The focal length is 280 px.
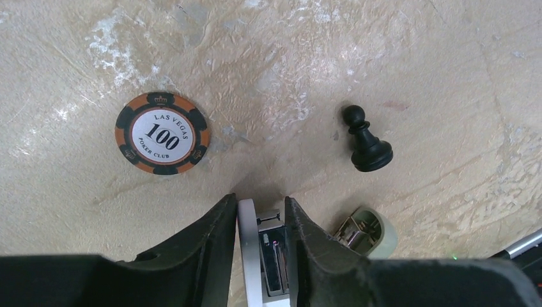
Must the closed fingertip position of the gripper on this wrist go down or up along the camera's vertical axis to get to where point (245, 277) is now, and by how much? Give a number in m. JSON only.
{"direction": "down", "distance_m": 0.036}

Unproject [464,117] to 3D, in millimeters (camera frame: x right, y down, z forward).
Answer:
(111, -23, 160)

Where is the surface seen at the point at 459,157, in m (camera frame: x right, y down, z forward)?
(0.117, 0.001, 0.174)

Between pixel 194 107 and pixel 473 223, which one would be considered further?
pixel 473 223

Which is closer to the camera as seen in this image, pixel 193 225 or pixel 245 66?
pixel 193 225

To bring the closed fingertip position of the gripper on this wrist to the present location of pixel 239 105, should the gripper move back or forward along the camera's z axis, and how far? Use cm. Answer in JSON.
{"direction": "back", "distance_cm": 2.1}

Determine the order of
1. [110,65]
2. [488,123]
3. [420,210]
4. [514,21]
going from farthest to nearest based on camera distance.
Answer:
[420,210] > [488,123] > [514,21] > [110,65]

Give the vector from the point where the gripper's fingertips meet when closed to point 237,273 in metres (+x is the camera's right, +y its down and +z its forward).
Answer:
(-0.017, 0.052, 0.030)

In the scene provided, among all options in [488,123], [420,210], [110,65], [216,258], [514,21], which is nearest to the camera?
[216,258]

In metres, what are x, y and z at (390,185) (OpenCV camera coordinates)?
(0.073, 0.019, 0.172)

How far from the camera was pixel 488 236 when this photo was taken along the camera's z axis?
223 millimetres

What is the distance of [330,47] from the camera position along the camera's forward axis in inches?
4.90

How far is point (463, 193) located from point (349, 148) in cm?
10.3

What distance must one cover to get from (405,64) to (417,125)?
3.7 cm

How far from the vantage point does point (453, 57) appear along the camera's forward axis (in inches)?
5.53

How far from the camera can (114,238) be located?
0.146 metres

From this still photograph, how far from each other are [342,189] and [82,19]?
14.7 cm

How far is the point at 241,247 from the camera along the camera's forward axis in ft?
0.431

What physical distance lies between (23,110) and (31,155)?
2.1 centimetres

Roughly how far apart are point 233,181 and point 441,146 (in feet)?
0.415

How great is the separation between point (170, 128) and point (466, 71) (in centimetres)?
15.5

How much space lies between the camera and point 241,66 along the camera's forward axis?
120 millimetres

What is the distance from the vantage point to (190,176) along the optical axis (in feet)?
0.456

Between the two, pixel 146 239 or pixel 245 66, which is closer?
pixel 245 66

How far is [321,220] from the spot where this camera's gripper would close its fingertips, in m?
0.047

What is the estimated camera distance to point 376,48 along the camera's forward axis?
0.129 m

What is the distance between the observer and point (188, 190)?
5.60 inches
